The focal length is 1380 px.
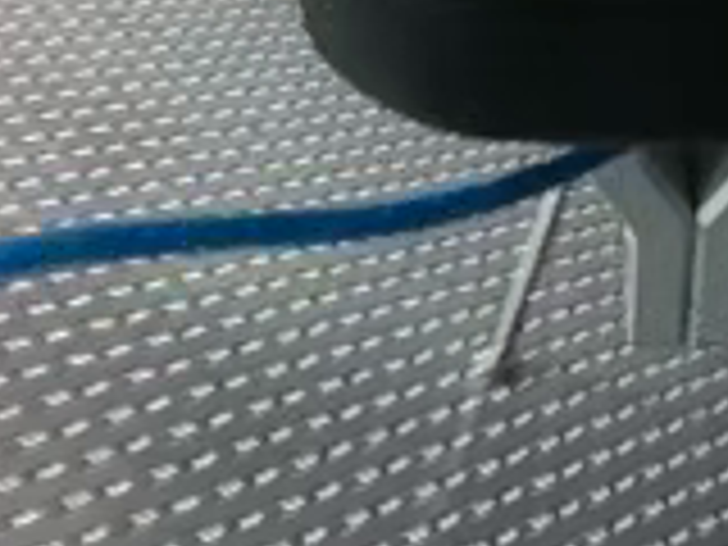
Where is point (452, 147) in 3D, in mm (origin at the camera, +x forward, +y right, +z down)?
(649, 41, -59)

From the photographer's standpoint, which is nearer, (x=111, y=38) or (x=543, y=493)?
(x=543, y=493)

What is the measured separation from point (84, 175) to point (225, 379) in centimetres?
12.5

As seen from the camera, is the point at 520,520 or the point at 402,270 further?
the point at 402,270

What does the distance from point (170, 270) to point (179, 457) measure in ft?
0.321

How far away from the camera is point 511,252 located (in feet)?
1.937

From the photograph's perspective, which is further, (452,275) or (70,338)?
(452,275)

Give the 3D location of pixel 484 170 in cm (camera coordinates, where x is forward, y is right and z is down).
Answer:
(63.8, 5.5, -4.7)

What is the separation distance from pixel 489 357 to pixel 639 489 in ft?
0.250

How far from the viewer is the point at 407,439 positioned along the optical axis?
0.477m

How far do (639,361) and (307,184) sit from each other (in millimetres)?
160

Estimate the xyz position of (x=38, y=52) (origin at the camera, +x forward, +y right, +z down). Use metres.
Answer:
(0.633, -0.140, -0.097)

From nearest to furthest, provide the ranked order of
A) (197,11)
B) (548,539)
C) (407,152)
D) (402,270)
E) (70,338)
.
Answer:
(548,539), (70,338), (402,270), (407,152), (197,11)

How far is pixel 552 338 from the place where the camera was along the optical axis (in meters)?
0.543

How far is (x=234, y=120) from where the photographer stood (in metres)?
0.625

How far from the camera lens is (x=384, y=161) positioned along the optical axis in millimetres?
626

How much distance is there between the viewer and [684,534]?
467mm

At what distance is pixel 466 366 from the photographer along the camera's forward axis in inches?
20.40

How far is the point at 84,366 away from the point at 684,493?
8.26 inches

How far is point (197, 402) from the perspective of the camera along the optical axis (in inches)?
18.59

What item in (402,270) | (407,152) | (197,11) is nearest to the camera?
(402,270)

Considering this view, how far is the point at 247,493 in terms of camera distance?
442 mm

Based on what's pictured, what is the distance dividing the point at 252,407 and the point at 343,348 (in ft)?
0.160
